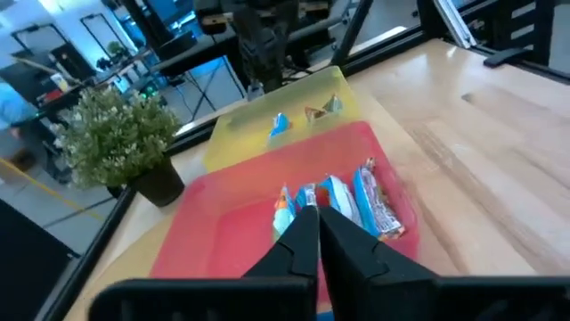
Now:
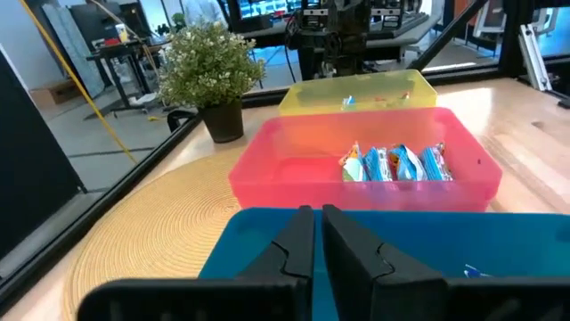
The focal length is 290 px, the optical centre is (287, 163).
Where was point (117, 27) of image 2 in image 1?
[52, 78]
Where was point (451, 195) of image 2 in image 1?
hidden
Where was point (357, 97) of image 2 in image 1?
[287, 111]
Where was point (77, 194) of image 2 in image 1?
[70, 262]
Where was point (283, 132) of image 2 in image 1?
[212, 187]
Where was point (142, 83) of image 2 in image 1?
hidden
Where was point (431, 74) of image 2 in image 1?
[359, 56]
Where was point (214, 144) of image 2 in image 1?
[157, 208]
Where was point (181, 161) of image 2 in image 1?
[125, 243]
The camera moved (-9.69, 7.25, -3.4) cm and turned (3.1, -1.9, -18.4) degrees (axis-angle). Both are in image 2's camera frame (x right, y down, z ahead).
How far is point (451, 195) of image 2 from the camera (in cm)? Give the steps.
In image 1: hidden, so can't triangulate
Estimated depth ~ 25.2 cm
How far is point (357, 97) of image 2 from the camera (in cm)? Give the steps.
In image 1: (287, 111)
Lens distortion: small
With the camera's turn undone = (287, 111) rotated by (-3.1, 1.9, 18.4) degrees = (310, 131)
Disparity in x = 310 - 357 = -47 px
Pixels from centre = 310 - 287 = 23 px
Depth = (focal length * move right - pixels from centre * move ahead) / disparity = (290 * (-9.69) - 23 * (-3.4)) / (-47) = (-2810.1 - (-78.2)) / (-47) = -2731.9 / (-47) = 58.1 cm
